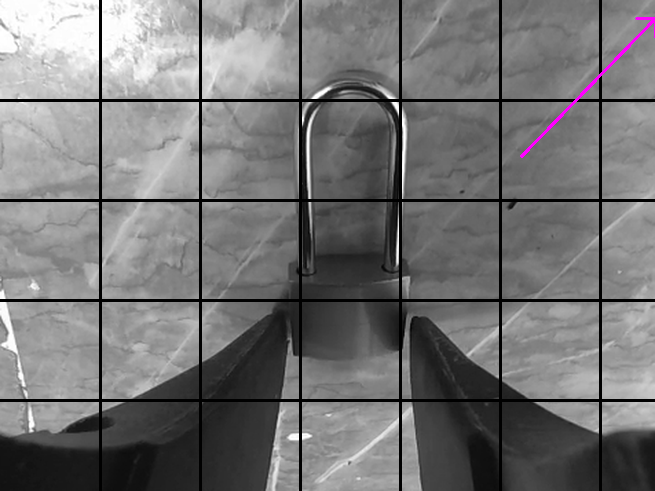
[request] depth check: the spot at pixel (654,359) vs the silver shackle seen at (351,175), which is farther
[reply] The spot at pixel (654,359)
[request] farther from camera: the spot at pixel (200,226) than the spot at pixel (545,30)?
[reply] Yes
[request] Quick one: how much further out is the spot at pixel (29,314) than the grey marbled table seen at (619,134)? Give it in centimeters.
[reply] About 2.5 centimetres
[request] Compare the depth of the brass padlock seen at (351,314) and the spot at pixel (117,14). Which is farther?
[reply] The brass padlock seen at (351,314)
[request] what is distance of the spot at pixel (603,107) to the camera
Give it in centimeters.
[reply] About 11.6 centimetres
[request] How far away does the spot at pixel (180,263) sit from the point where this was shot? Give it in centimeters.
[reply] About 13.7 centimetres
